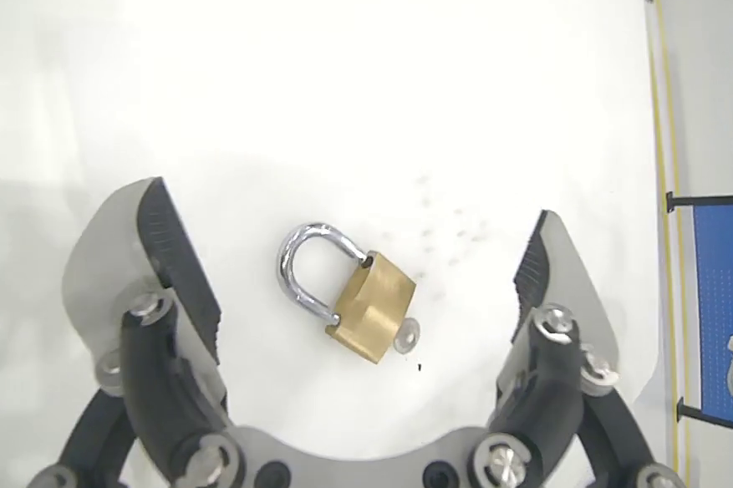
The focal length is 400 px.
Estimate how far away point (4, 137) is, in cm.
11.6
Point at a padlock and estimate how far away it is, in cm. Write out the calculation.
Location: (368, 319)
Endpoints: (326, 326), (377, 252)
Size in pixels = sqrt((377 - 326)**2 + (326 - 252)**2) = 90 px
Actual size ~ 4.2 cm
Depth = focal length * actual size / size in pixels = 400 * 4.2 / 90 = 18.7 cm
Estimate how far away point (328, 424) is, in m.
0.193
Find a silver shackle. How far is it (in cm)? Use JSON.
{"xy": [312, 231], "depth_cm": 17.9}
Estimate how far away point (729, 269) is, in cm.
260.7
